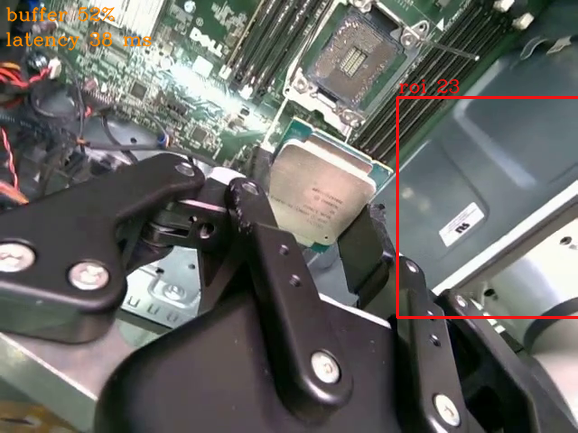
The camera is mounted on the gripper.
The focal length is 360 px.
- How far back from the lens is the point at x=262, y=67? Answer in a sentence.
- From where the picture was taken, the point at x=262, y=67 is about 27.6 centimetres away.
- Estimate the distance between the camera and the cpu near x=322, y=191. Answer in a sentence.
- Looking through the camera, the cpu near x=322, y=191 is about 14.4 centimetres away.
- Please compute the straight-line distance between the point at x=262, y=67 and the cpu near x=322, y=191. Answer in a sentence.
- The distance separating the point at x=262, y=67 and the cpu near x=322, y=191 is roughly 17.1 centimetres.
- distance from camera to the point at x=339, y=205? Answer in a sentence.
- Looking through the camera, the point at x=339, y=205 is about 14.8 centimetres away.
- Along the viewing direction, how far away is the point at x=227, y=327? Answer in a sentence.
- The camera's distance to the point at x=227, y=327 comes out to 7.0 centimetres.
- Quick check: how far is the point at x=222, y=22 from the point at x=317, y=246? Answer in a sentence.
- The distance of the point at x=222, y=22 from the point at x=317, y=246 is about 19.4 centimetres.
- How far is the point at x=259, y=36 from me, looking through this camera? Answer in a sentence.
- Seen from the camera, the point at x=259, y=36 lies at a depth of 26.3 centimetres.
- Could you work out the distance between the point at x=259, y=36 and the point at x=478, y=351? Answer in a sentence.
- The straight-line distance between the point at x=259, y=36 and the point at x=478, y=351 is 24.8 centimetres.
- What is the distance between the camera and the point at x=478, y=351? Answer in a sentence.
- By my estimate, the point at x=478, y=351 is 9.9 centimetres from the camera.
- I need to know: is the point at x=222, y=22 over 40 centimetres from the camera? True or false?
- false
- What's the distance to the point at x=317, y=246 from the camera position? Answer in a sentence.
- Measured from the camera, the point at x=317, y=246 is 16.2 centimetres away.
